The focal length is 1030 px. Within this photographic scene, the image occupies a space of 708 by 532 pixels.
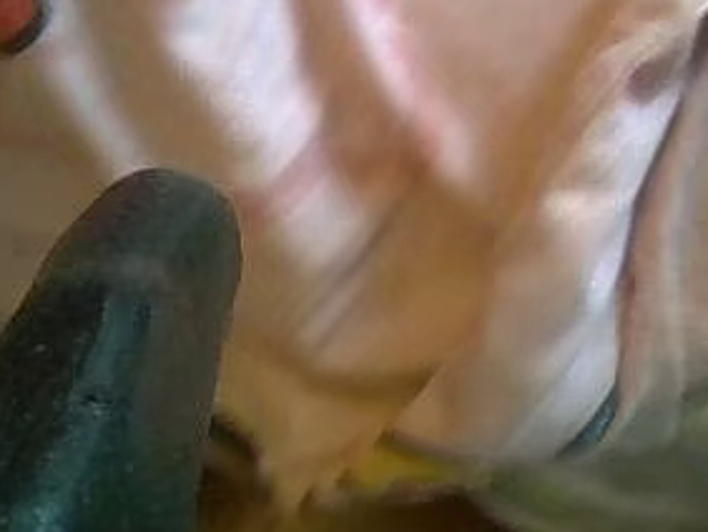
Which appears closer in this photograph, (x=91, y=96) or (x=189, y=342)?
(x=189, y=342)

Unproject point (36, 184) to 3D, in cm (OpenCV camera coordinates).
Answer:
(-7.8, -2.0, 25.0)

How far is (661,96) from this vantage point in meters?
0.211

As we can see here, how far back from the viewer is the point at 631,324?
0.755 feet

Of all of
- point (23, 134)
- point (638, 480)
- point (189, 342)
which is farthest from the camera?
point (638, 480)

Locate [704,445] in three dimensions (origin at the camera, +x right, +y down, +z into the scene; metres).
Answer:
(0.095, 0.049, 0.271)

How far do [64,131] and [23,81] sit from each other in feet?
0.049

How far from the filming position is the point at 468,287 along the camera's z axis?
254 millimetres

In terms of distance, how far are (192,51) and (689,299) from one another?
129 mm

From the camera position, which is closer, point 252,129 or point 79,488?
point 79,488

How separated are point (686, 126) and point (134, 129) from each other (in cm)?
12.7

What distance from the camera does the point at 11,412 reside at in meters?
0.064

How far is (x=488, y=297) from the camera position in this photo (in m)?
0.216

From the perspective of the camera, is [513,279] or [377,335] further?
[377,335]

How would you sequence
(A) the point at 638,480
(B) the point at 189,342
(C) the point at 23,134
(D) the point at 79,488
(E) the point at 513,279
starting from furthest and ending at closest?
(A) the point at 638,480
(C) the point at 23,134
(E) the point at 513,279
(B) the point at 189,342
(D) the point at 79,488

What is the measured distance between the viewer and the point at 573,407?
0.230 meters

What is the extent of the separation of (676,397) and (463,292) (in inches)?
2.30

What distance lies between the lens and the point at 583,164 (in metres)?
0.208

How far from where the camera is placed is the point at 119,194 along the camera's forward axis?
0.097 meters

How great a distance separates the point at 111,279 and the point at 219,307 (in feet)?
0.076

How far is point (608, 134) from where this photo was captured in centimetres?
20.6

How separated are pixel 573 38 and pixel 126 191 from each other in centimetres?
16.9

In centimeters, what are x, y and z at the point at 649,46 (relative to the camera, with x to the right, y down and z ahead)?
(6.0, -4.5, 19.9)
